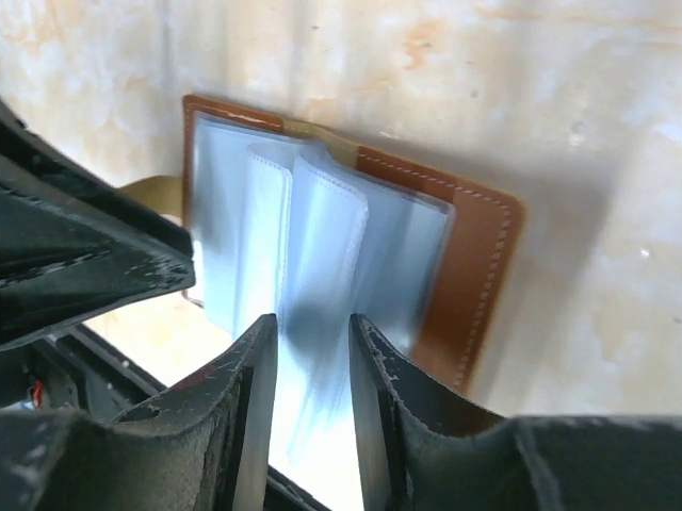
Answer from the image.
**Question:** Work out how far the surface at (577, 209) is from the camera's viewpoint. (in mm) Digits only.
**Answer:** 129

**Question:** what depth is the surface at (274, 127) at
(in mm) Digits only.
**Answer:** 179

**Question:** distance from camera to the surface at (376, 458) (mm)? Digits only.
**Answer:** 78

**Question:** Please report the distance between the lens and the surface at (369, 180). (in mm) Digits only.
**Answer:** 152

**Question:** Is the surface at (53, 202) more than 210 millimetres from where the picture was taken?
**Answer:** no

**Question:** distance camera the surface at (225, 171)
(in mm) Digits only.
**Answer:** 193

